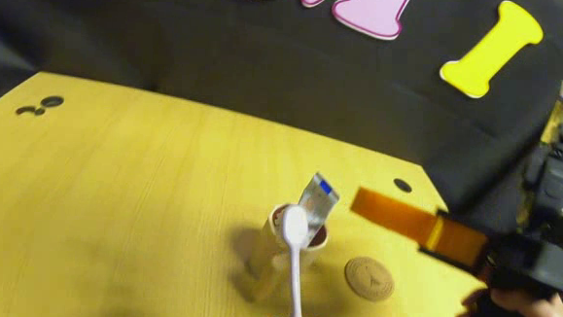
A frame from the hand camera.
which one closer to camera, point (193,164) or point (404,77)? Use a full sentence.
When point (193,164) and point (404,77) are compared by distance to the camera, the closer is point (193,164).
Tell me the distance from the viewpoint to the coaster near (369,279). Answer in cm. Use a full sentence.
The distance from the camera to the coaster near (369,279) is 43.9 cm.
How much further away from here is point (488,159) than point (126,31)? Answer in cm. Use a full sentence.
The depth of point (488,159) exceeds that of point (126,31) by 25.8 cm.
How much distance lies between the coaster near (369,279) and point (213,306), point to point? Answer in cm. Use a full sentence.
A string stretched from the coaster near (369,279) to point (213,306) would measure 25.0 cm.
How far is point (90,188) beyond point (213,306) as seen from the camera? Answer in cm. Use a full sentence.
The camera's distance to point (90,188) is greater than its distance to point (213,306) by 7.4 cm.
Depth of point (70,92) from the viewer? Answer in cm. Use a full sentence.
From where the picture was taken, point (70,92) is about 56.5 cm away.
